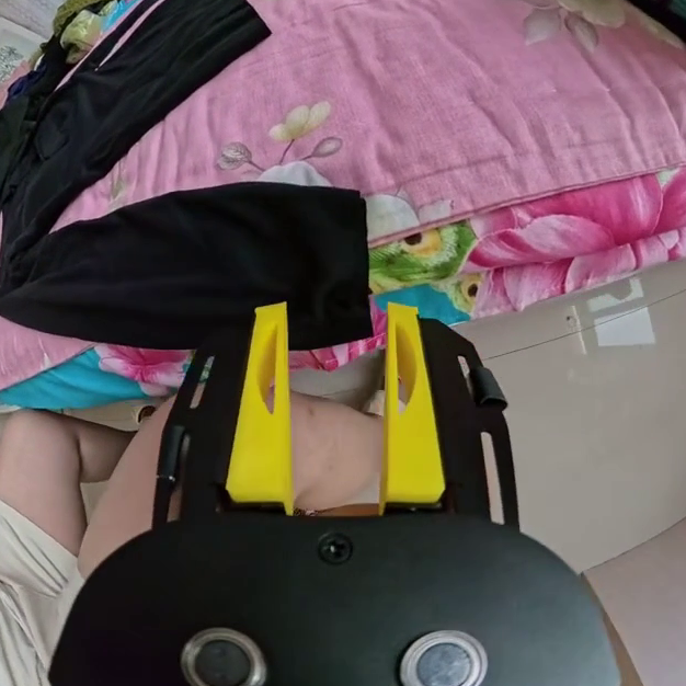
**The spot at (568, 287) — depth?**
The distance from the camera to the spot at (568, 287) is 217 millimetres.

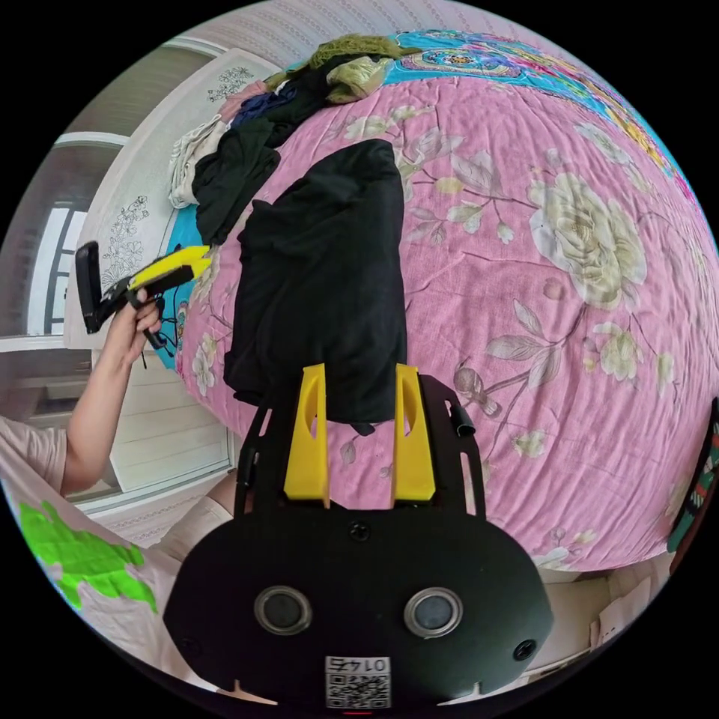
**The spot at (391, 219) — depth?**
The distance from the camera to the spot at (391, 219) is 250 millimetres.

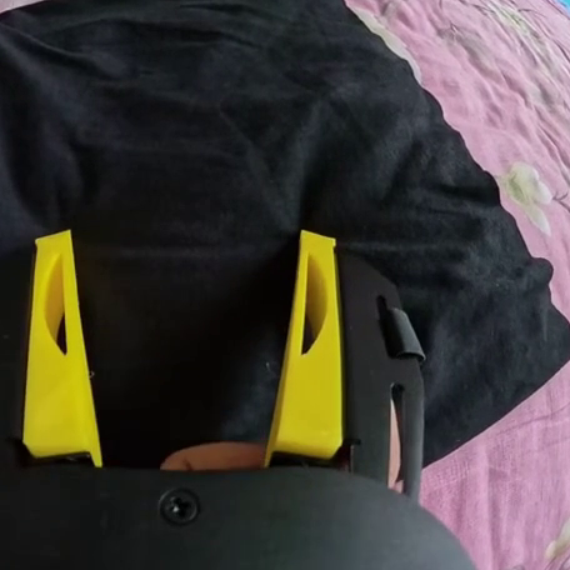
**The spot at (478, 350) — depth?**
The distance from the camera to the spot at (478, 350) is 198 millimetres.

